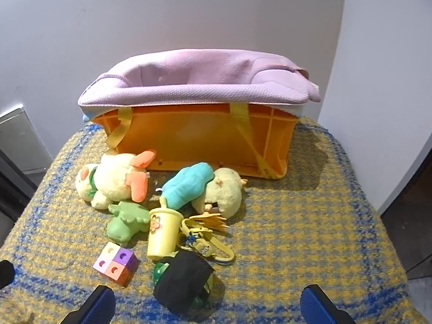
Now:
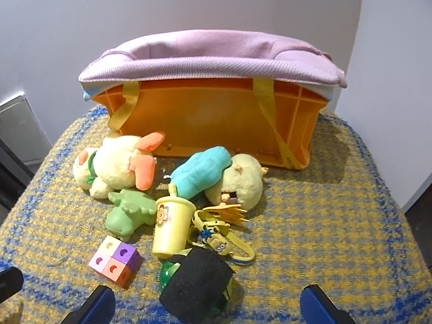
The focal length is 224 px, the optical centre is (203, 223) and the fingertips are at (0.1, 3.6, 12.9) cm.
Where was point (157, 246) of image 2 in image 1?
[150, 250]
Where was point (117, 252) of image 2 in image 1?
[117, 255]
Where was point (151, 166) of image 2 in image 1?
[144, 181]
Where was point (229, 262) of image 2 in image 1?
[212, 262]
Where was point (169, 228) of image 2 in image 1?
[161, 235]
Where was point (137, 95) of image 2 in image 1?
[130, 118]
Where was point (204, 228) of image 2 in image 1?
[190, 234]
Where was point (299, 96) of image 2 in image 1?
[272, 116]
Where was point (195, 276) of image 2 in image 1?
[181, 274]
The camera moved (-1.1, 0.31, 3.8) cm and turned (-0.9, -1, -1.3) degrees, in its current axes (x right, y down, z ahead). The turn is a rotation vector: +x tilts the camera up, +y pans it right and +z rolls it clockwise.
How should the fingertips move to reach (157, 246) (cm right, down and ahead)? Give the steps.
Match in image 1: (150, 250)
Lens distortion: small
Without the rotation = (150, 250) rotated by (0.9, 1, 1.3) degrees = (154, 245)
Parallax in x = 154 − 157 = -3 px, too small to triangulate
Estimated depth ≈ 19.4 cm
Right of the camera ≈ -4.1 cm
Down from the camera ≈ 2.1 cm
From the fingertips = (right, down, depth) − fingertips = (-4.1, 2.1, 19.4) − (0.1, 3.6, 12.9) = (-4.2, -1.5, 6.5) cm
Between the fingers? no
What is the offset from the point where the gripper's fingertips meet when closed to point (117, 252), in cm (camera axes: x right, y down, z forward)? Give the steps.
Match in image 1: (117, 255)
Lens distortion: small
Without the rotation = (117, 255) rotated by (0.9, 1, 1.3) degrees = (121, 249)
Parallax in x = 121 − 117 = 4 px, too small to triangulate
Estimated depth ≈ 19.6 cm
Right of the camera ≈ -8.0 cm
Down from the camera ≈ 2.7 cm
From the fingertips = (right, down, depth) − fingertips = (-8.0, 2.7, 19.6) − (0.1, 3.6, 12.9) = (-8.1, -0.9, 6.7) cm
Between the fingers? no
